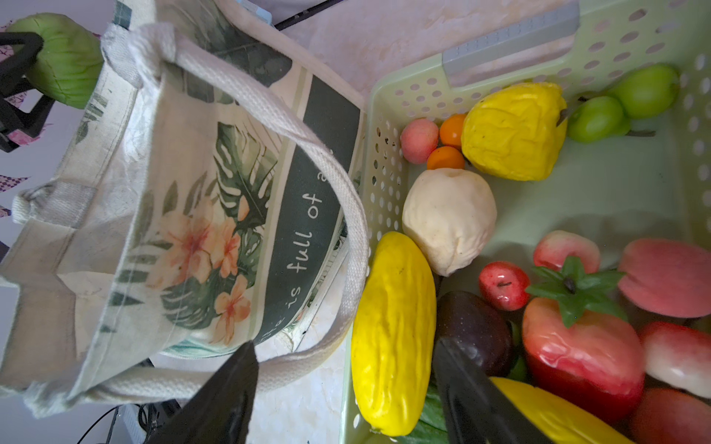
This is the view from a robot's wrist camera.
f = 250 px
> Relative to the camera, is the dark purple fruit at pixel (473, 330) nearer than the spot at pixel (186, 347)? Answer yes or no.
no
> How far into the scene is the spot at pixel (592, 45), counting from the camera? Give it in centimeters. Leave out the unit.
16.4
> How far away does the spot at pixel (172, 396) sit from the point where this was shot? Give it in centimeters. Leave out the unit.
12.3
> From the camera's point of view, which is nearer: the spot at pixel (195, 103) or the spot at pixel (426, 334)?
spot at pixel (195, 103)
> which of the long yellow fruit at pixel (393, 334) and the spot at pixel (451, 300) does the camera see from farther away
spot at pixel (451, 300)
